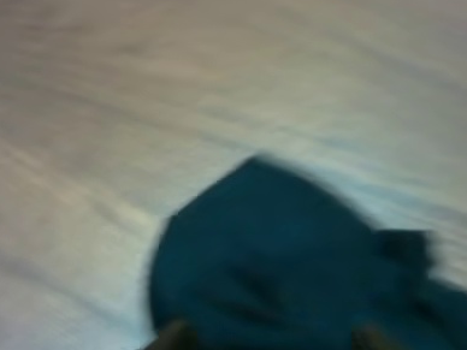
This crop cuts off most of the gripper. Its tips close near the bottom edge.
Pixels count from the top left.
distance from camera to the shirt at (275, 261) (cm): 28.4
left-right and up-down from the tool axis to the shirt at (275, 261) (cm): right: 0.2 / down: 8.8
